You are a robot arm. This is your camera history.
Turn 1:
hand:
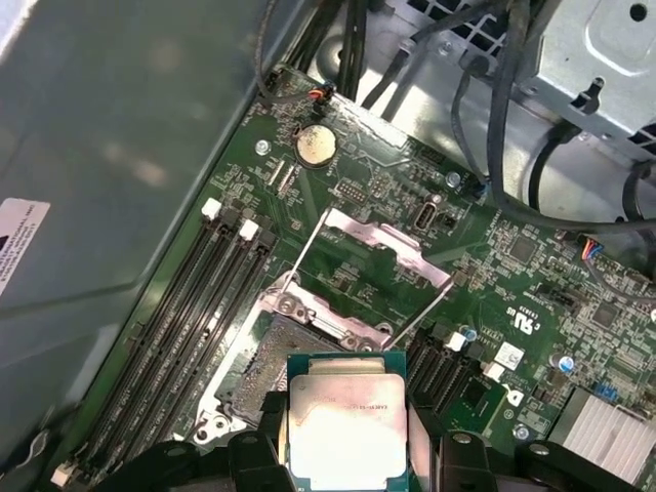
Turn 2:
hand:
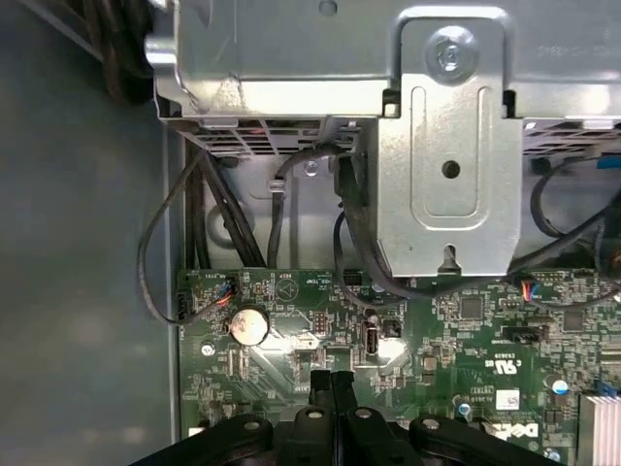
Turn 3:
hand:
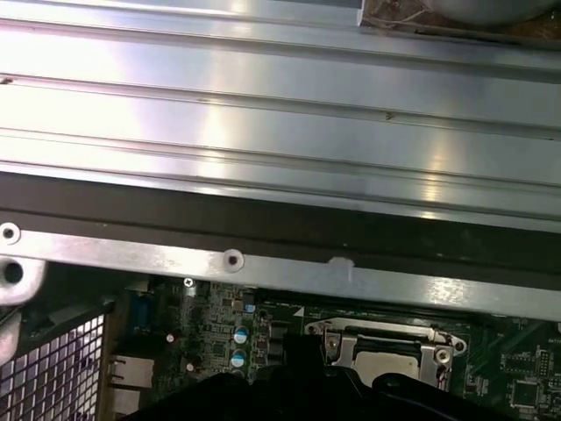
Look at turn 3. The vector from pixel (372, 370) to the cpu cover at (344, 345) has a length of 2 cm.
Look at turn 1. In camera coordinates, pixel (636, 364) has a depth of 22 cm.
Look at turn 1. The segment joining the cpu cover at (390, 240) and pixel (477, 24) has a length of 12 cm.
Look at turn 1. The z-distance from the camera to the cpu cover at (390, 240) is 21 cm.
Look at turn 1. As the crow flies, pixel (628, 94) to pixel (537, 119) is 10 cm.
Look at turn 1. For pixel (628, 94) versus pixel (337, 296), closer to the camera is pixel (628, 94).
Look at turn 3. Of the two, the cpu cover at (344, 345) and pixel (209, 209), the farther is the cpu cover at (344, 345).
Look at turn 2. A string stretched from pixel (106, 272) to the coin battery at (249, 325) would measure 9 cm.
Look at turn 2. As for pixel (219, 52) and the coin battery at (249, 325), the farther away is the coin battery at (249, 325).
